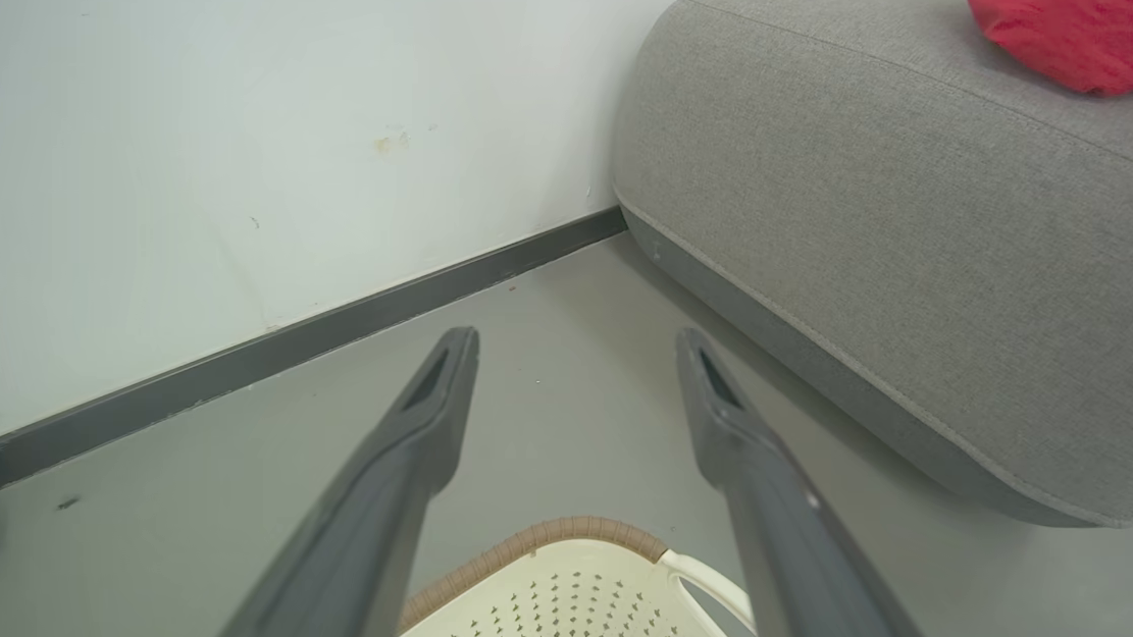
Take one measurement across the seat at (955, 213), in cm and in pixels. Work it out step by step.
Actual size ≈ 28.7 cm
Opposite edges: (855, 417), (1027, 71)
Size in the image = √((1027 - 855)² + (417 - 71)²) = 386 px
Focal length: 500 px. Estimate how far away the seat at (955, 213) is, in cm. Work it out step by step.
Depth = focal length · actual size / size in the image = 500 · 28.7 / 386 = 37.2 cm
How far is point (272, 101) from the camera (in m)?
0.379
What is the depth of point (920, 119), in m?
0.327
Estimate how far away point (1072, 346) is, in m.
0.295
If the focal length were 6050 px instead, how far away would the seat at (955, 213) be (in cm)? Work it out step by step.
Depth = focal length · actual size / size in the image = 6050 · 28.7 / 386 = 449.8 cm
